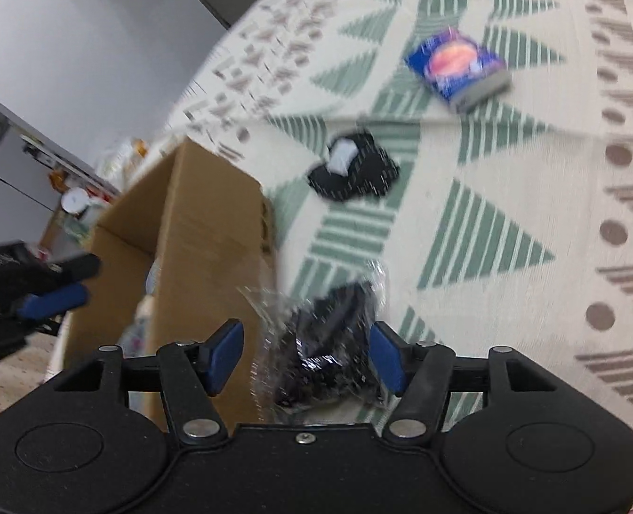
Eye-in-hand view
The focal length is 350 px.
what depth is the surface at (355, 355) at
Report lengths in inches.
6.2 inches

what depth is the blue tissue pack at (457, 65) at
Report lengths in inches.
7.7 inches

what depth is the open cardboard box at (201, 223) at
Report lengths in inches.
7.8 inches

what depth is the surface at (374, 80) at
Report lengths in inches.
11.2 inches

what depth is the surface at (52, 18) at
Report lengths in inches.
31.1 inches

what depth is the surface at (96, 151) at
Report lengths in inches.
44.6 inches

